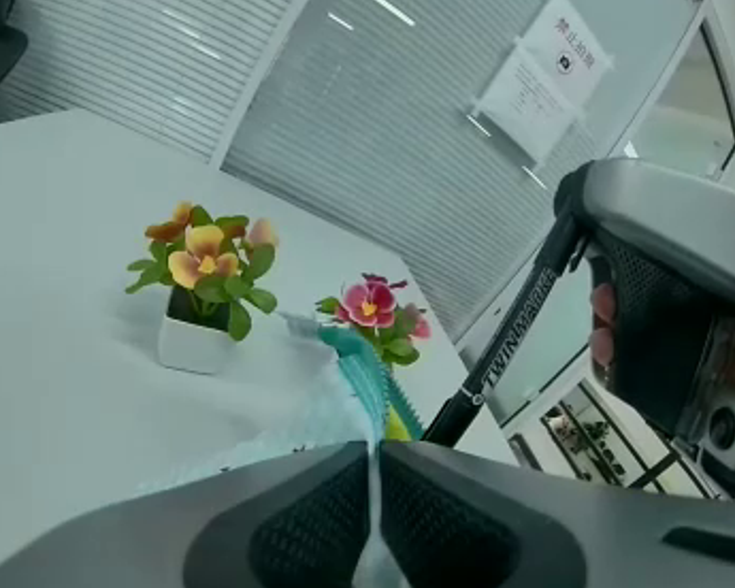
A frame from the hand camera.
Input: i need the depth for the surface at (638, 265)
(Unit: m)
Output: 0.096
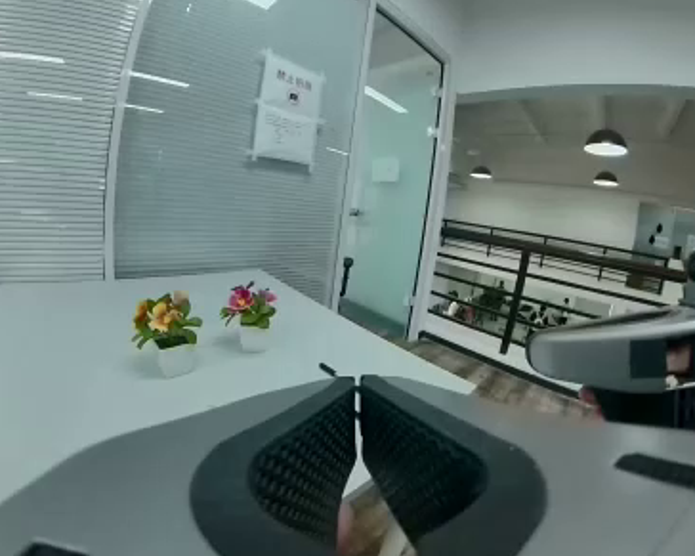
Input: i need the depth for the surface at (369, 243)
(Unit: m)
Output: 2.553
